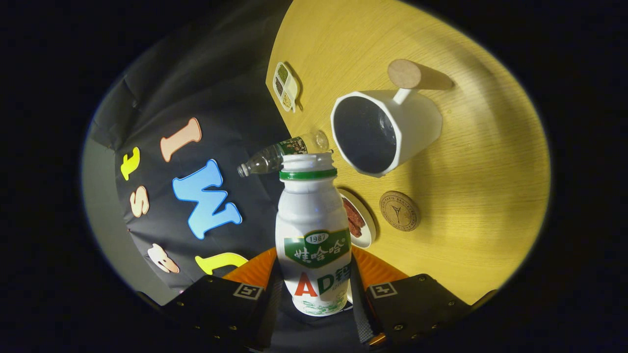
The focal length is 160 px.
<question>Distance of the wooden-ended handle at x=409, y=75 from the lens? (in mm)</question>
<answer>~66 millimeters</answer>
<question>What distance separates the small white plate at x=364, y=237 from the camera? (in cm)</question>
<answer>~40.1 centimeters</answer>
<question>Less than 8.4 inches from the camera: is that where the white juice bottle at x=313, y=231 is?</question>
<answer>yes</answer>
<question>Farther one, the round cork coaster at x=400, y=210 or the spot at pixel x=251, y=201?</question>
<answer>the spot at pixel x=251, y=201</answer>
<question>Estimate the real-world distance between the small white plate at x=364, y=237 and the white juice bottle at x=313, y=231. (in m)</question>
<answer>~0.371 meters</answer>
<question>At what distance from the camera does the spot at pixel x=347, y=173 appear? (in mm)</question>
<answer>~377 millimeters</answer>
